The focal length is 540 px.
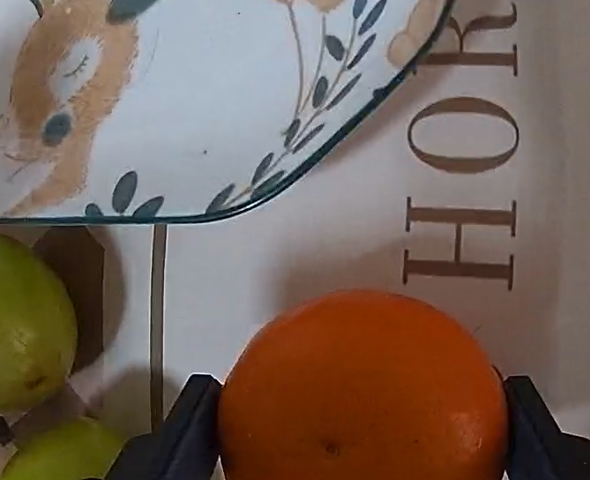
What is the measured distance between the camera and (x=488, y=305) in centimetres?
13.0

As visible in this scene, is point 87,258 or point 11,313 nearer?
point 11,313

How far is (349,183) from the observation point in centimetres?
14.3

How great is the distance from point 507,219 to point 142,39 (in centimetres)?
12.2

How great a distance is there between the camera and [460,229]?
0.436 ft

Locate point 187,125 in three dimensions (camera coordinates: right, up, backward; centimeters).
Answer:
(-3.1, 3.2, -15.1)

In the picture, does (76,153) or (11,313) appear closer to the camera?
(11,313)

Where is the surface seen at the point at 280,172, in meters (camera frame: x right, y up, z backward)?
(-0.003, 0.015, -0.120)

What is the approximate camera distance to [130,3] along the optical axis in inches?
6.46

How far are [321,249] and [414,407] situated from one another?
6.2cm

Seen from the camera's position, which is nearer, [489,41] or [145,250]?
[489,41]

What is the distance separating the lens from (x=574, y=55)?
123 millimetres

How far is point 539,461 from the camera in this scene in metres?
0.083

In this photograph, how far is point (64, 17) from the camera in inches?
6.93

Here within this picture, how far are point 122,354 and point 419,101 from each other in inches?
4.71

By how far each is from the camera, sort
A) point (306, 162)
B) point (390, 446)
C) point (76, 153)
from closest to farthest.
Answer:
1. point (390, 446)
2. point (306, 162)
3. point (76, 153)

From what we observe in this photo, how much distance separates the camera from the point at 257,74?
0.145 m

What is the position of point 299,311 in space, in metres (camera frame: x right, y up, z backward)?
(0.001, -0.014, -0.109)

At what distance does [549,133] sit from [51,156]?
152mm

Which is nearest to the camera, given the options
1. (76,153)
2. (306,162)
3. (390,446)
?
(390,446)

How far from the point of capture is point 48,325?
0.146 meters

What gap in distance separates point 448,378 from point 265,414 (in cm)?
3.5

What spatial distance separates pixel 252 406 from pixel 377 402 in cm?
2.4
